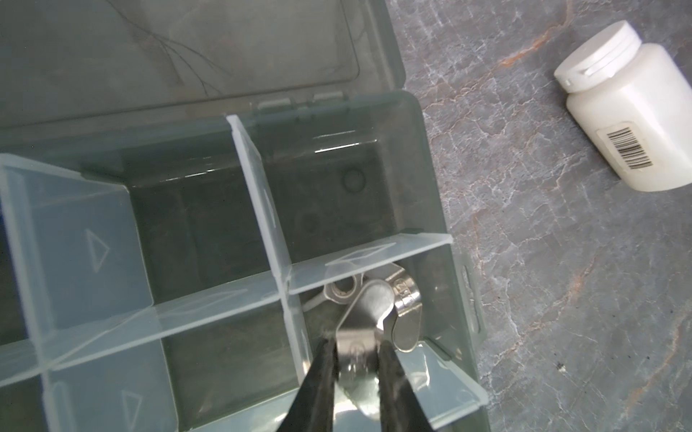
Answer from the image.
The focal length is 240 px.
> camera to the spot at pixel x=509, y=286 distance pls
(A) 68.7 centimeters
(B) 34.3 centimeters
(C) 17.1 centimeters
C
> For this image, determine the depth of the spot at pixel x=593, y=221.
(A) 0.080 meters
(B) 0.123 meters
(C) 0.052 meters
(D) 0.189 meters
D
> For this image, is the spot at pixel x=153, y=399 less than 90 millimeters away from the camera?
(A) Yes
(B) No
B
